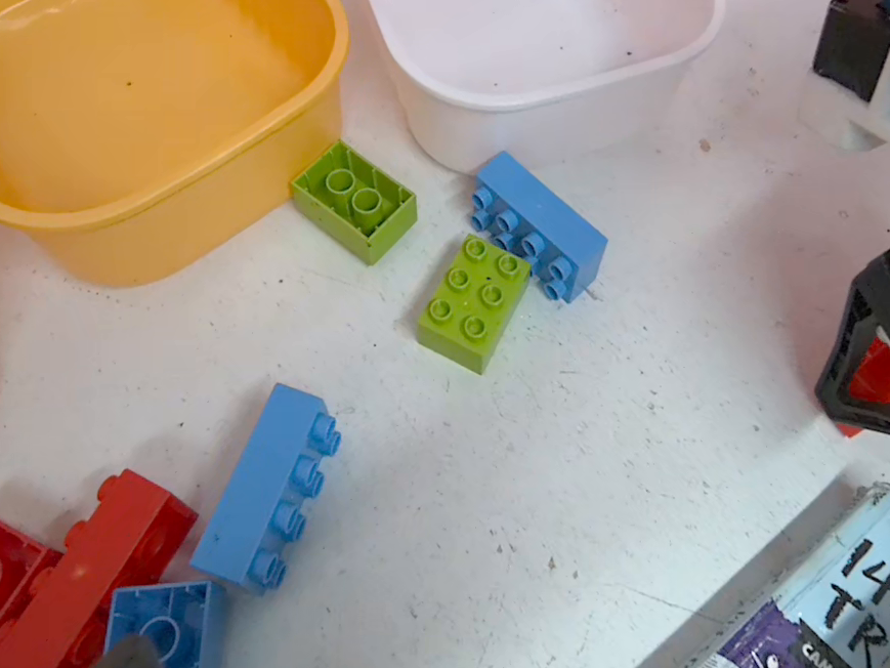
Prompt: Would the white tub near column 548, row 10 take up more room on the table than the blue brick near column 276, row 485?
Response: Yes.

Prompt: Suppose you trimmed away the right half of the picture. Would most of the blue brick near column 276, row 485 remain?
Response: Yes.

Prompt: If the white tub near column 548, row 10 and the blue brick near column 276, row 485 were each packed in a box cut exactly to size, which box would the blue brick near column 276, row 485 go into, the bigger box or the smaller box?
Response: The smaller box.

Prompt: Scanning this image right to left, as in Arabic, would you reach the blue brick near column 276, row 485 before or after the centre?
Response: After.

